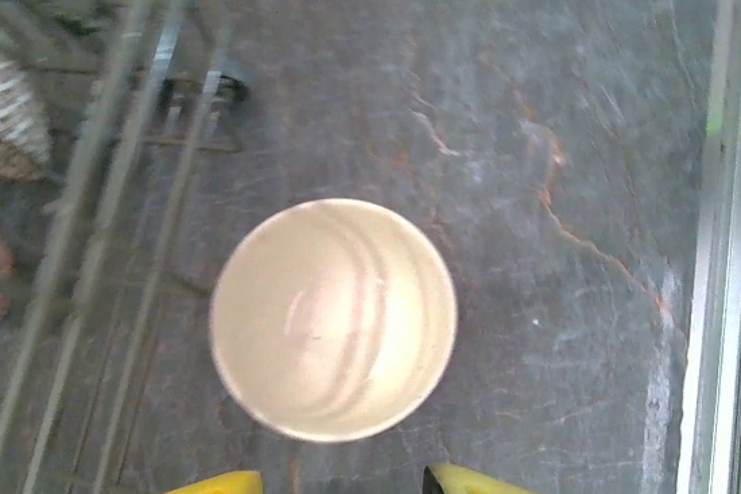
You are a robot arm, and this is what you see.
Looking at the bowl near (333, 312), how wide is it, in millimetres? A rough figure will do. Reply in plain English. 115 mm wide.
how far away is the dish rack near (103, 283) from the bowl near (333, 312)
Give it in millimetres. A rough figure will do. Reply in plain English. It comes to 155 mm.
